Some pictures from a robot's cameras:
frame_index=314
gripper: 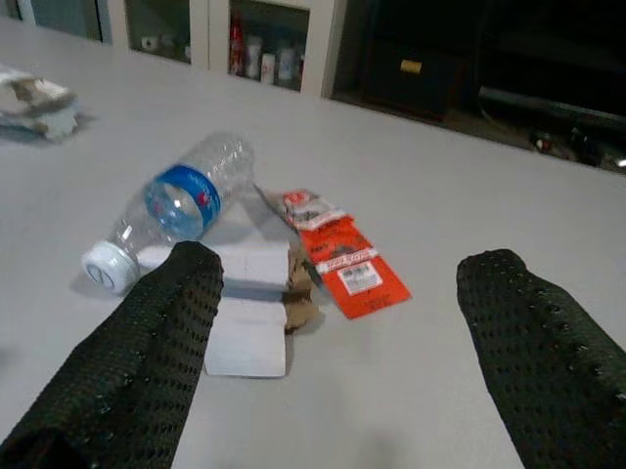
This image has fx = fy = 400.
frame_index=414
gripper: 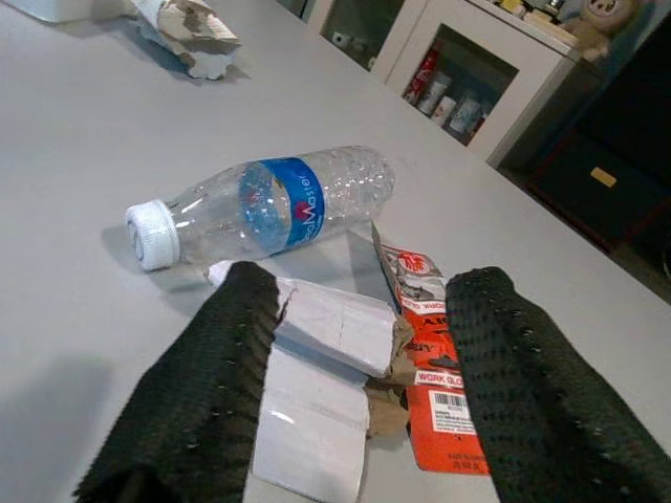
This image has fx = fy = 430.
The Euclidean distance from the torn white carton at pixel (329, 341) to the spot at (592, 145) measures 0.933 metres.
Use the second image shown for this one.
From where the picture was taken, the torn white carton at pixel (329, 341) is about 0.178 metres away.
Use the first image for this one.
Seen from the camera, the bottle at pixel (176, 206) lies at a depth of 0.262 metres.
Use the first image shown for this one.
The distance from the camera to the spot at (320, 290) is 0.272 metres.
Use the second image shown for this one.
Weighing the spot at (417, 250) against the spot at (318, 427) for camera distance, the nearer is the spot at (318, 427).
